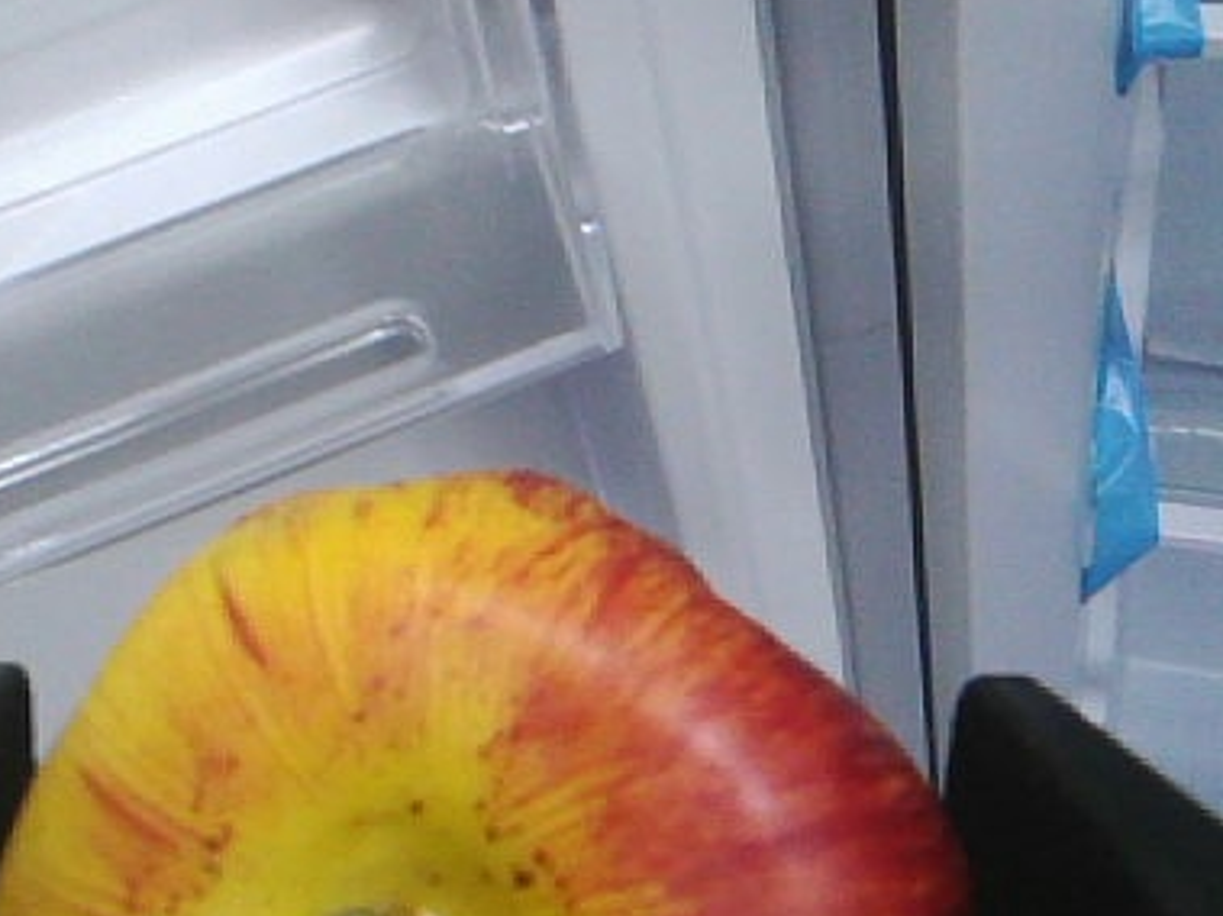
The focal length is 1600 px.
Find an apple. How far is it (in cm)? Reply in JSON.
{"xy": [456, 872], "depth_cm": 9.3}
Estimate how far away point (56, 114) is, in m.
0.247
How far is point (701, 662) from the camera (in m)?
0.097
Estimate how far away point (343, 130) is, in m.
0.241
